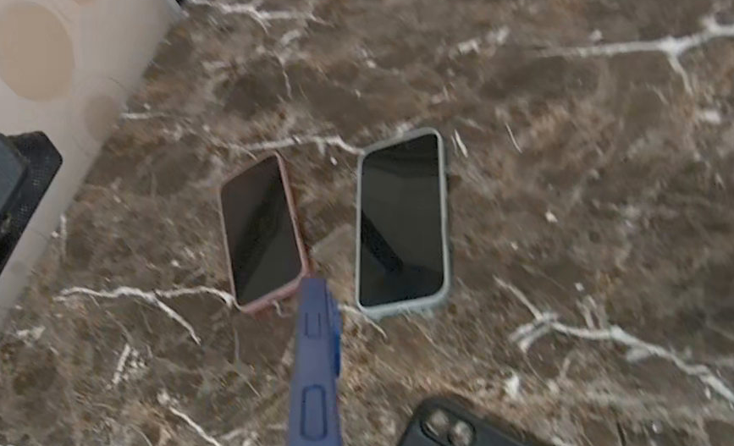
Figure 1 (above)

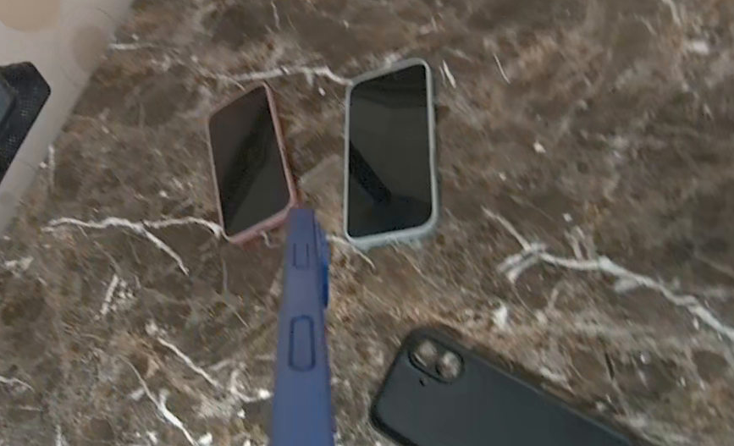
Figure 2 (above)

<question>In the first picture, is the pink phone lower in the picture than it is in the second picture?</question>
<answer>yes</answer>
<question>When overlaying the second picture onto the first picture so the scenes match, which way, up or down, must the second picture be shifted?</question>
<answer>down</answer>
